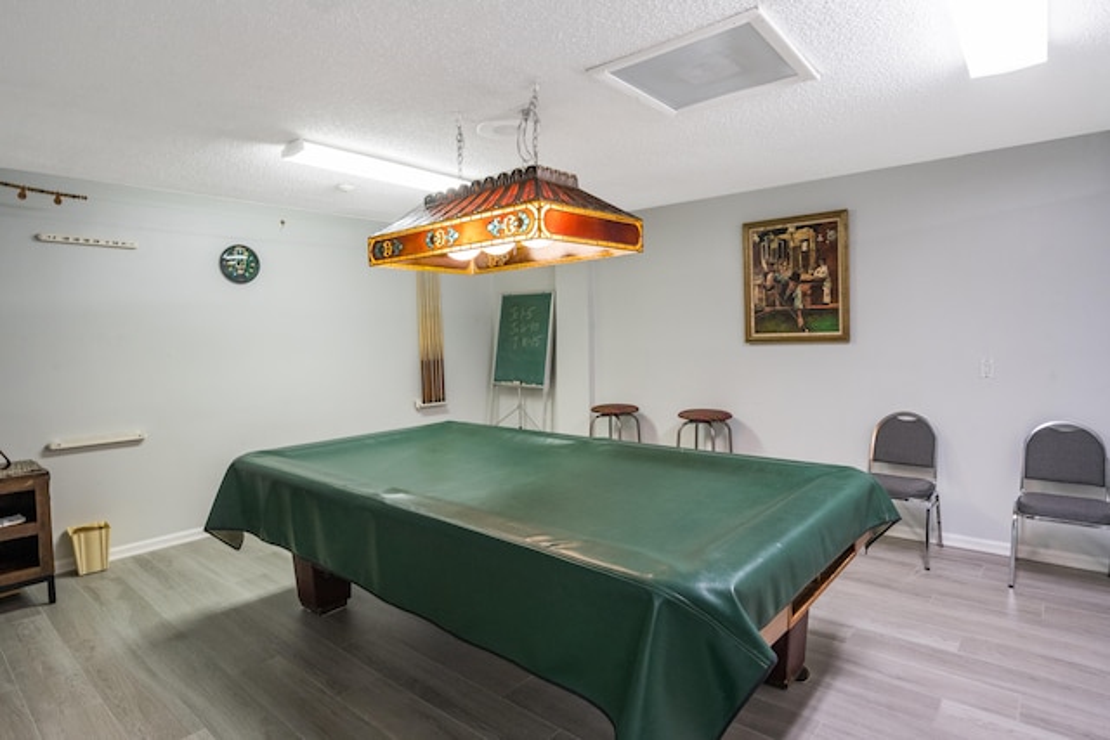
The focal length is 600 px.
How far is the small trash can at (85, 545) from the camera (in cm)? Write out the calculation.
Edge pixels: (88, 523), (88, 575)
Real size: about 31.1 cm
Size in pixels = 575 - 523 = 52 px
Distance = focal length * real size / size in pixels = 600 * 31.1 / 52 = 358.8 cm
